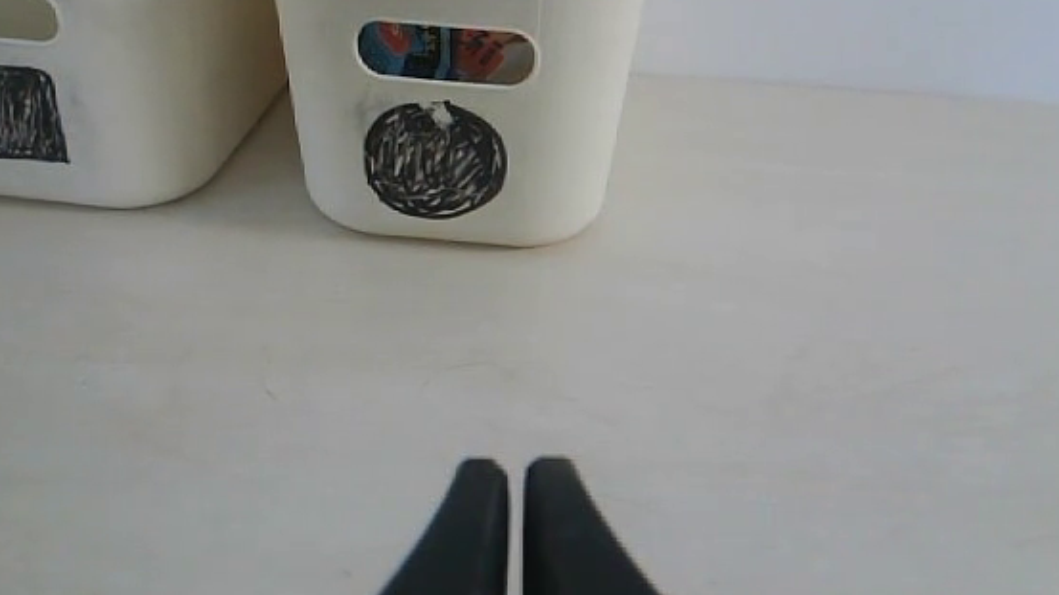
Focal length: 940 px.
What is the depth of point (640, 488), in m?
0.353
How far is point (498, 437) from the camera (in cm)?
37.1
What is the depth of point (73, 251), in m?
0.455
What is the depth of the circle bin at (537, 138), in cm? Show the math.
True size ≈ 15.6 cm
Edges: (286, 49), (632, 49)
Size in the image = 632 - 286 = 346 px
Depth = focal length · true size / size in the image = 940 · 15.6 / 346 = 42.4 cm
